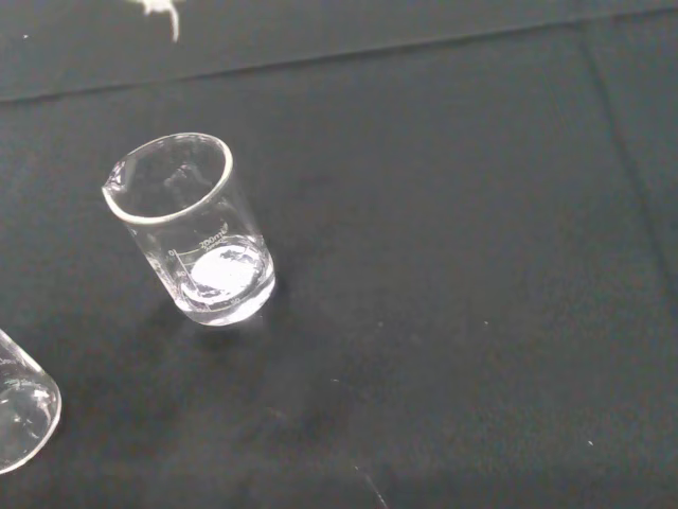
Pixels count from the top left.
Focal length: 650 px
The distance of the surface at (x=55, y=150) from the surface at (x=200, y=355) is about 10.5 inches.
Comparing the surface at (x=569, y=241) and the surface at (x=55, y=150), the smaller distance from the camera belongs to the surface at (x=569, y=241).
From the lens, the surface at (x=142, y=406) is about 14.3 inches away.
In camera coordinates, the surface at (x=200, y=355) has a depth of 14.9 inches.
